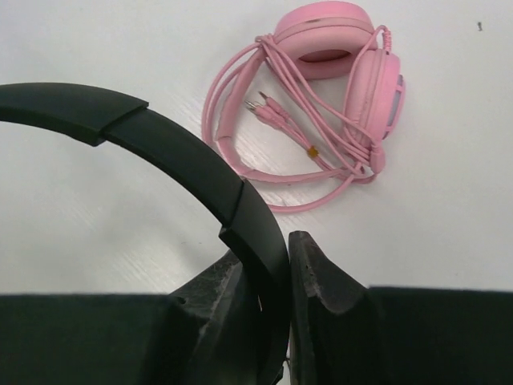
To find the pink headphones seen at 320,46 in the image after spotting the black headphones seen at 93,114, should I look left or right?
right
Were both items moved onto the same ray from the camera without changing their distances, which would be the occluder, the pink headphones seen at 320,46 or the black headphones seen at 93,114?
the black headphones
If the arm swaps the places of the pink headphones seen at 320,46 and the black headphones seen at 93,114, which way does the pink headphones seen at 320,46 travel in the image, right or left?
left
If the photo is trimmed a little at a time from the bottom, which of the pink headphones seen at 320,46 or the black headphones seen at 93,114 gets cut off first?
the black headphones
